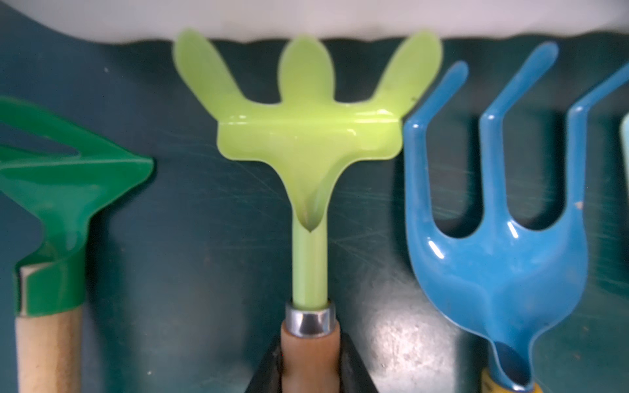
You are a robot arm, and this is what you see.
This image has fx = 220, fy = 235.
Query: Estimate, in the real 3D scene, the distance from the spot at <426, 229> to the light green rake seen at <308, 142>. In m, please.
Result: 0.06 m
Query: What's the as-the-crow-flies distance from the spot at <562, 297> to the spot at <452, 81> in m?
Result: 0.09 m
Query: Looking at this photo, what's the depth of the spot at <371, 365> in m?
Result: 0.09 m
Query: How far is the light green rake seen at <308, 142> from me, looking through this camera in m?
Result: 0.09 m
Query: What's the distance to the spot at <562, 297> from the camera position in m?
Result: 0.08 m
